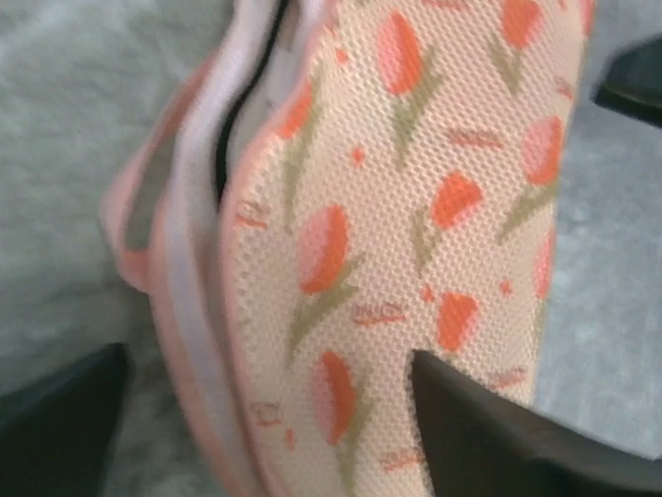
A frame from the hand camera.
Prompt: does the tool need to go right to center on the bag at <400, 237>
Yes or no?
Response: yes

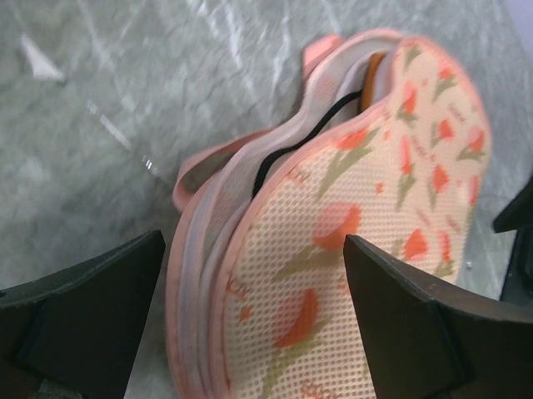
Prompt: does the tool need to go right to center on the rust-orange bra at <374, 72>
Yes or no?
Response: yes

